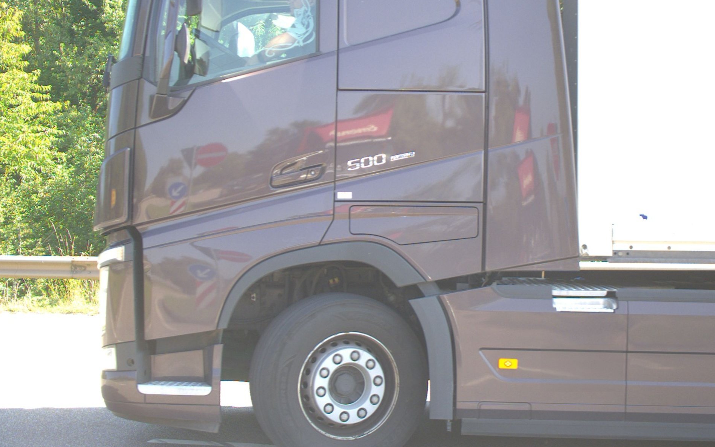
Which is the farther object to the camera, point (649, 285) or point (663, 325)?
point (649, 285)

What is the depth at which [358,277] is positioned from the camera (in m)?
7.69

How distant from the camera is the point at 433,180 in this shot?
7.09 metres

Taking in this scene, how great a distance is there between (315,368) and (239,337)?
1.75ft

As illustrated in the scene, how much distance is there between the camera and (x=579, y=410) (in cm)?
703

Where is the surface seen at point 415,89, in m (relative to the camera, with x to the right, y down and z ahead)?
(0.32, -0.73, 7.07)

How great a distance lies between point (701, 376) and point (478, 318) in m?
1.24

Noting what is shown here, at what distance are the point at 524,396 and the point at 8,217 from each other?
57.2 ft

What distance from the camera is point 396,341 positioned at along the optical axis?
281 inches

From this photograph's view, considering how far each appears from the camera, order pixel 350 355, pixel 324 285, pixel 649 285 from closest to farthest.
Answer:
pixel 350 355 < pixel 324 285 < pixel 649 285

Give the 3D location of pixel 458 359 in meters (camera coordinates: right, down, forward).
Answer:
(0.57, 0.76, 7.31)

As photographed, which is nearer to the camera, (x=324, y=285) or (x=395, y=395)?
(x=395, y=395)

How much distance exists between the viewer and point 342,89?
7122mm

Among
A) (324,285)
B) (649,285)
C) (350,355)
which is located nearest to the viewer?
(350,355)

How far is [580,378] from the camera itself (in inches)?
277

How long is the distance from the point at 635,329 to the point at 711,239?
695 millimetres

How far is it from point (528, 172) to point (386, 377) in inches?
54.0

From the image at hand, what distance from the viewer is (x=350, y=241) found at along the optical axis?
710cm

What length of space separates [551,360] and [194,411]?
1.98 metres

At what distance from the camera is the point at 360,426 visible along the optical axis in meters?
7.14

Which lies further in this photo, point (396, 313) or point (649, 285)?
point (649, 285)

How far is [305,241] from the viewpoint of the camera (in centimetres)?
710

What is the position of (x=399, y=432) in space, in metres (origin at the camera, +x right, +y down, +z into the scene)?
(0.23, 1.16, 7.22)
